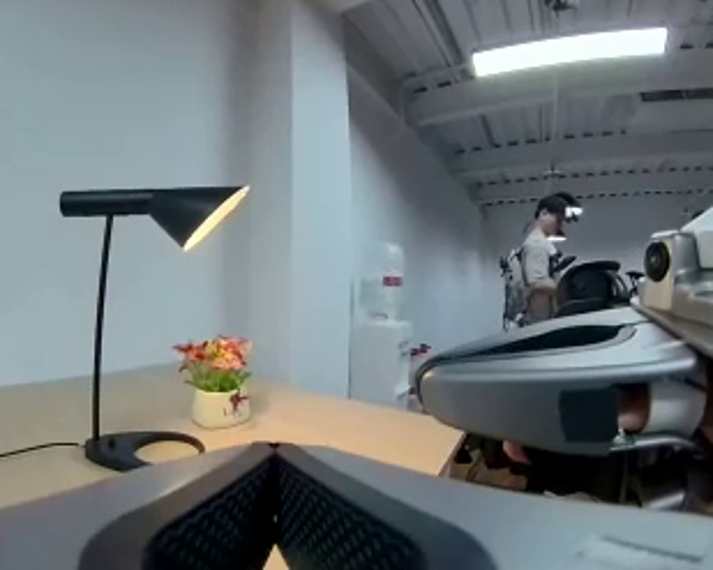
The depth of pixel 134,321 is 0.98 metres.
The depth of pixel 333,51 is 1.69 metres.
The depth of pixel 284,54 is 1.40 metres.
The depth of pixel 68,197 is 0.41 metres.
